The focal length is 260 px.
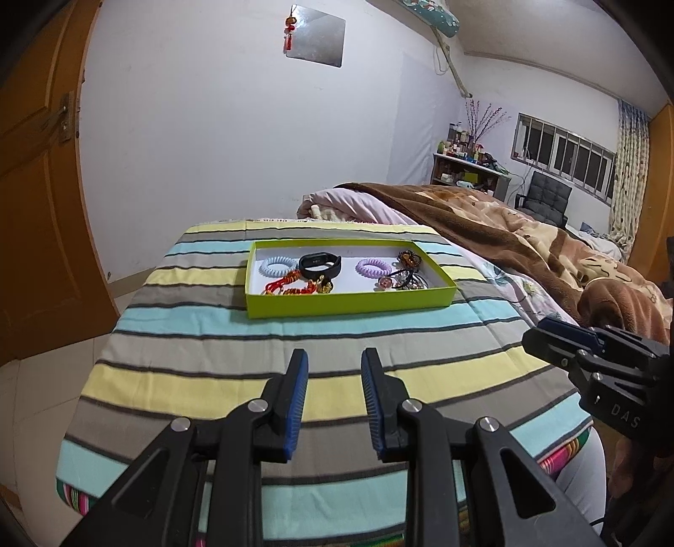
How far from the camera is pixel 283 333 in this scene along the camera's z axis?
279 mm

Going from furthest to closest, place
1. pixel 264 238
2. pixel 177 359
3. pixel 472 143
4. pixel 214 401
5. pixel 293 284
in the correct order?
pixel 472 143
pixel 264 238
pixel 293 284
pixel 177 359
pixel 214 401

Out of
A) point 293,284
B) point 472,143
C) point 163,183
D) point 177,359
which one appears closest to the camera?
point 177,359

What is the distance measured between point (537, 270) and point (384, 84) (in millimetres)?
1668

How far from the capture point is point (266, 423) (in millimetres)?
75

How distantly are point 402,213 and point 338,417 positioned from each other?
0.726 m

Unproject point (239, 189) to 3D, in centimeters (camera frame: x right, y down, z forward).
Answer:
(-50.7, -54.0, 127.9)

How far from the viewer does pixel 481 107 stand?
6.225ft

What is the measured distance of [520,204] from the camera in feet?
6.216

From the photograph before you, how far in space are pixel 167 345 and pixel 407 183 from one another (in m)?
2.328

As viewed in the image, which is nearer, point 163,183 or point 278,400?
point 278,400

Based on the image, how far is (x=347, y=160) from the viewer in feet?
5.312

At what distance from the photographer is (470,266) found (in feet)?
1.528

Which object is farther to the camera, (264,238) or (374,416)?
(264,238)

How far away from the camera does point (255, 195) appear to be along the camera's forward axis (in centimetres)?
135.9

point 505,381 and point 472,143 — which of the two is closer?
point 505,381

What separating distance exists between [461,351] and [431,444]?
0.827 ft

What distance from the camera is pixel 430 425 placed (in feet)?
0.222

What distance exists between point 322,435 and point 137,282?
138.0 centimetres

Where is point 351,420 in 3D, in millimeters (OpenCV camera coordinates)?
(16, 112, 198)

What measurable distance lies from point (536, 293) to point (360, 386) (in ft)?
1.773

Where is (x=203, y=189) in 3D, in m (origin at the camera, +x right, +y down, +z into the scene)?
(-0.665, -0.513, 1.146)

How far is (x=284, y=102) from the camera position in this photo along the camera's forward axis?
1.140 metres
